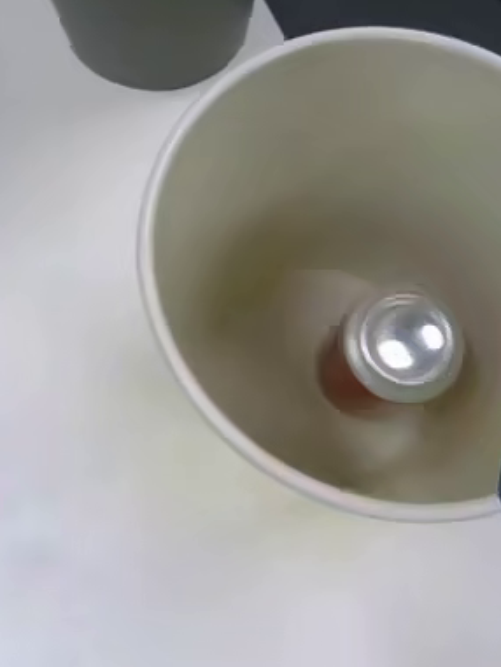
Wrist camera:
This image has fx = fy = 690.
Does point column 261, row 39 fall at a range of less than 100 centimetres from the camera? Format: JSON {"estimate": true}
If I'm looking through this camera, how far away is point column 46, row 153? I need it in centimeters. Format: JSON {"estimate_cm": 53.2}
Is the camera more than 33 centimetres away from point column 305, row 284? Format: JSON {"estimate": true}
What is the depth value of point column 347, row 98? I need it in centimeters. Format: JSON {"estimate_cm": 32.1}
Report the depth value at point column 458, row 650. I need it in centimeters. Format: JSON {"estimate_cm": 44.5}
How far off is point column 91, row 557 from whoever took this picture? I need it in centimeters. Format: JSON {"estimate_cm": 44.6}
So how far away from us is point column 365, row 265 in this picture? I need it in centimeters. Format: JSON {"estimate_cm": 48.0}
